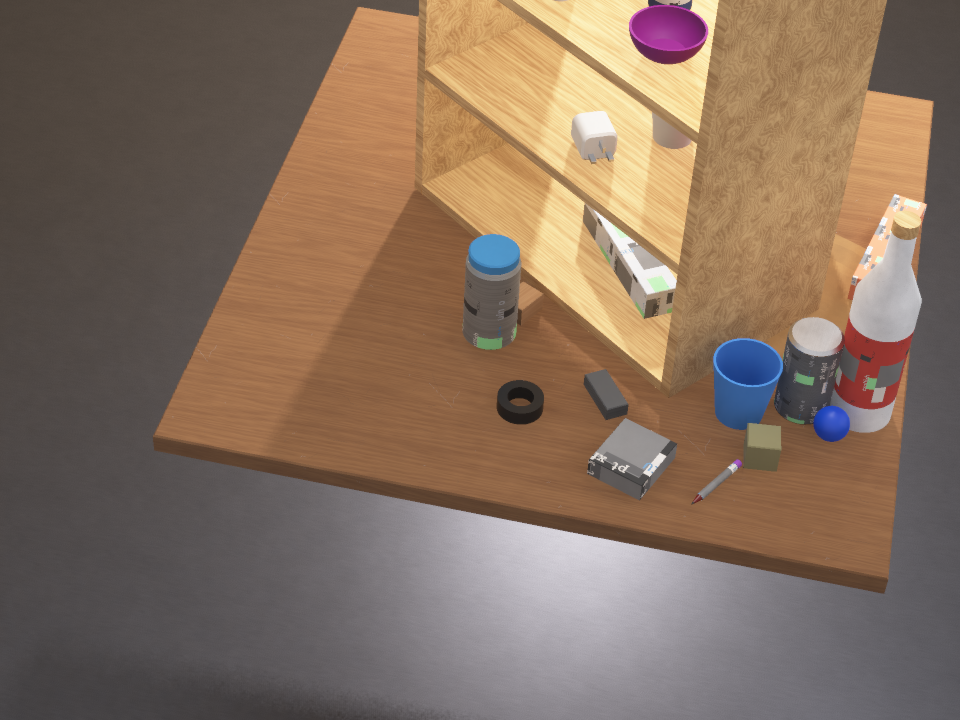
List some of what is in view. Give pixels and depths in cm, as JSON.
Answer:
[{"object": "can", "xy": [808, 369], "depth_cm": 229.1}, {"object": "box", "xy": [632, 459], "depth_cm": 227.1}]

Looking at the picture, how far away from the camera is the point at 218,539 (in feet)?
10.025

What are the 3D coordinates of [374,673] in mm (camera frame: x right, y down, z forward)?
(-155, 459, 2885)

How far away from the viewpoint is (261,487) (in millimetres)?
3136

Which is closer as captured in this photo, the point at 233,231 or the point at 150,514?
the point at 150,514

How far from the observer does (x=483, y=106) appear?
244.2 centimetres

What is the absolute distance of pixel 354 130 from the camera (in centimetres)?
273.1

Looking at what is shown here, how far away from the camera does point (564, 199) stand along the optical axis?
2.615m

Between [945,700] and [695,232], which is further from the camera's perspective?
[945,700]

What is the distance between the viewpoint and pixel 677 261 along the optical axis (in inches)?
88.53

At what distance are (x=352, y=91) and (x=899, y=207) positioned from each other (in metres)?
0.781

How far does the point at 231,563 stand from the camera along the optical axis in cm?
302.2

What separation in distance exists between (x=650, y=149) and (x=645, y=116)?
6.6cm

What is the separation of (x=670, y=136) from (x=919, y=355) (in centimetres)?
119.5

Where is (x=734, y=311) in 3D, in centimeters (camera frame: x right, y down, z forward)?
(30.5, -5.8, 236.1)

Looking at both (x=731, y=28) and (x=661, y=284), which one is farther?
(x=661, y=284)

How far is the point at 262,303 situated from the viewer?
247.2 centimetres

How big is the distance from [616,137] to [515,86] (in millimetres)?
183
